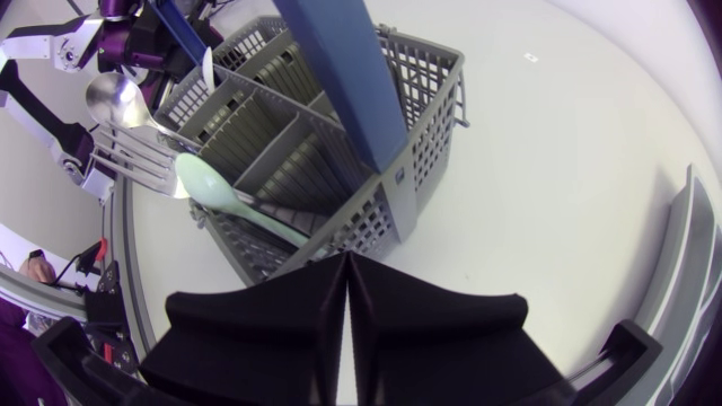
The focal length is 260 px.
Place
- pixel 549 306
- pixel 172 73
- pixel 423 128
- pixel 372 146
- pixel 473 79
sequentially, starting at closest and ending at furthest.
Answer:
1. pixel 372 146
2. pixel 423 128
3. pixel 549 306
4. pixel 172 73
5. pixel 473 79

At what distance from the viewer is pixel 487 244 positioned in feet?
0.585

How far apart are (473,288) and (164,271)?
34.6 centimetres

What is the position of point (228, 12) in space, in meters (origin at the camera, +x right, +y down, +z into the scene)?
(-0.418, -0.607, 0.648)

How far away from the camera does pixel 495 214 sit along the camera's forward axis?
0.186m

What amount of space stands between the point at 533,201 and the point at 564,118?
4.63 inches

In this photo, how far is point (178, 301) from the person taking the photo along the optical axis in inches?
1.57

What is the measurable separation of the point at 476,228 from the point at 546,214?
0.068m

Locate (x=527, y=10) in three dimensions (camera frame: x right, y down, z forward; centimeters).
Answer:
(31.8, -32.3, 29.1)

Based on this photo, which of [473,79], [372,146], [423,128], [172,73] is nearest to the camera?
[372,146]

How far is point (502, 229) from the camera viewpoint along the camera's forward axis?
17.9 cm

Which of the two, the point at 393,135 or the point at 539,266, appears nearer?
the point at 393,135

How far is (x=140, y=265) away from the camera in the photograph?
10.75 inches

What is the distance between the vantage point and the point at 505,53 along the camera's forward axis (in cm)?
25.7

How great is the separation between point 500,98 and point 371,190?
222 millimetres

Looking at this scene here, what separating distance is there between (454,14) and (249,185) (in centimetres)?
40.0

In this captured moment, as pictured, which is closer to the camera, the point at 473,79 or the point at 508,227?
the point at 508,227

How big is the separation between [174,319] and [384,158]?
0.295 feet

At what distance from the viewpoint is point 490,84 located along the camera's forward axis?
242 mm

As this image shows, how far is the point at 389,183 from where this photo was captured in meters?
0.113

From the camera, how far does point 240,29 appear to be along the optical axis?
209 millimetres

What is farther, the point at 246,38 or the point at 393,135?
the point at 246,38

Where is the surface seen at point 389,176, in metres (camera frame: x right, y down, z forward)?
(0.017, -0.006, 0.110)
